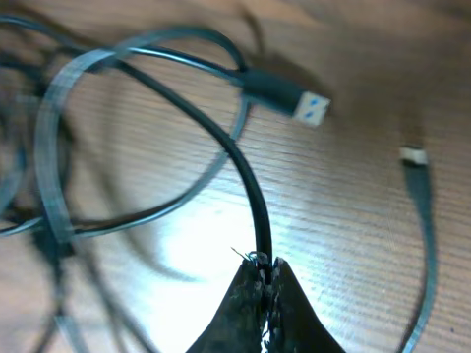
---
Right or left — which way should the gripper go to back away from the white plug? Left
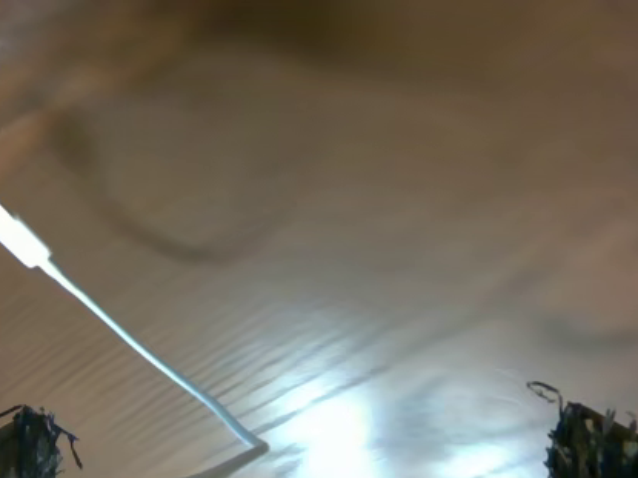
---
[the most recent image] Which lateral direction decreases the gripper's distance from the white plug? Left
